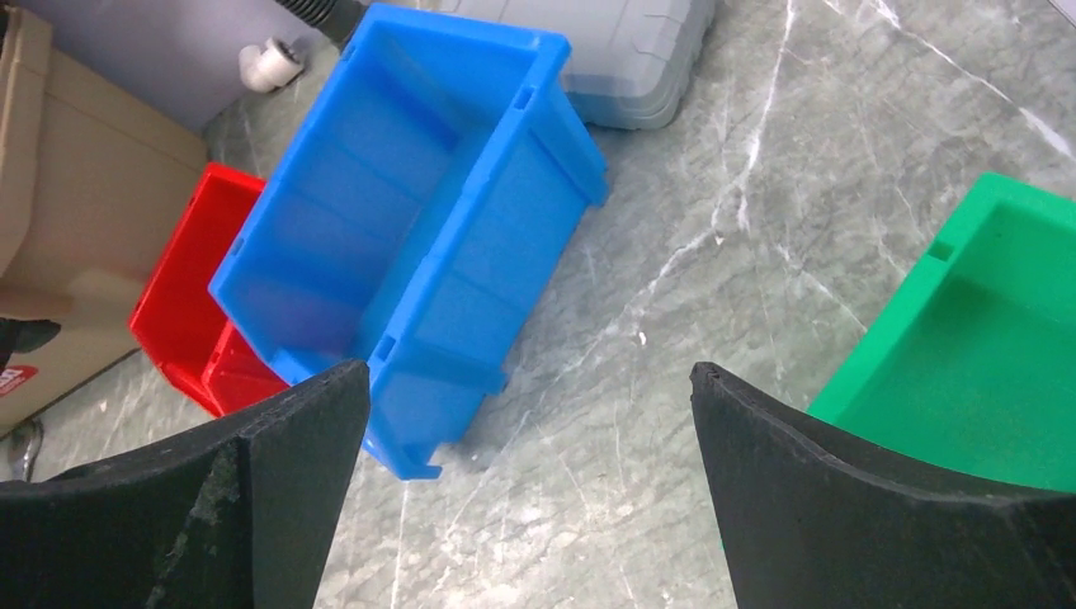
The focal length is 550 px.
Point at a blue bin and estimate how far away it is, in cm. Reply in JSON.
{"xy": [435, 184], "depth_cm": 42.0}
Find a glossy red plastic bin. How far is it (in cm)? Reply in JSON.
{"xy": [196, 348], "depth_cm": 45.3}
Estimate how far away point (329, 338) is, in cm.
40.0
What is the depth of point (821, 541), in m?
0.077
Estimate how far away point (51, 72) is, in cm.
42.8
